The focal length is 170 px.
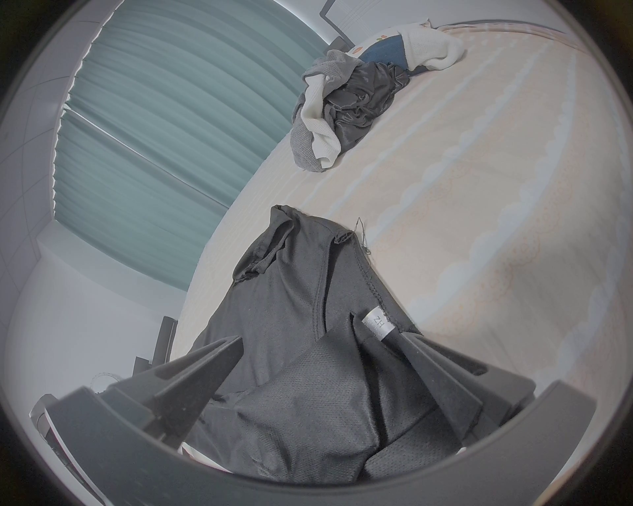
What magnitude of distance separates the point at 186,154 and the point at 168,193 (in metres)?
0.452

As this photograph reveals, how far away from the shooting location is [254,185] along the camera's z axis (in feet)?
2.547

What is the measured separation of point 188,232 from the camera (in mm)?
1645

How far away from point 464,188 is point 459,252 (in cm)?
5.4

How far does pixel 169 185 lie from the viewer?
1274 millimetres

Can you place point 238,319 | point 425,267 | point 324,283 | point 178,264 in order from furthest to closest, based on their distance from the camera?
1. point 178,264
2. point 238,319
3. point 324,283
4. point 425,267

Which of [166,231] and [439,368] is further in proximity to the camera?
[166,231]

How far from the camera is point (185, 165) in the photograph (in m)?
1.216

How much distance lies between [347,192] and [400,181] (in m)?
0.069

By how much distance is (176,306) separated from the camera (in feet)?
6.506

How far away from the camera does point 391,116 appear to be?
21.0 cm

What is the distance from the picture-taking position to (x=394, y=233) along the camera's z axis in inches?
5.18

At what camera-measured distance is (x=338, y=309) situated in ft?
0.448

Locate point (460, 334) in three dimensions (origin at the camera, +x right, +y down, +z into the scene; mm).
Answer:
(79, 44, 71)

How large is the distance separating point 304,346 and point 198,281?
0.896 meters

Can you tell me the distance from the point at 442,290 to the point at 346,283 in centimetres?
7.5

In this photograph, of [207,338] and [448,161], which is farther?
[207,338]

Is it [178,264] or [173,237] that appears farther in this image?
[178,264]

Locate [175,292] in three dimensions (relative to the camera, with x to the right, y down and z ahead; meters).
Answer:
(-2.079, 0.584, 2.072)

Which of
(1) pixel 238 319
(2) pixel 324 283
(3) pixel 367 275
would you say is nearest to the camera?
(3) pixel 367 275

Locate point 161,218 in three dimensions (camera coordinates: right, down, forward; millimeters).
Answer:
(-1680, -378, 1442)

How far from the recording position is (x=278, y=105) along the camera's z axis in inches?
43.68

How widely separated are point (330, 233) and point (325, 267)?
3.5cm
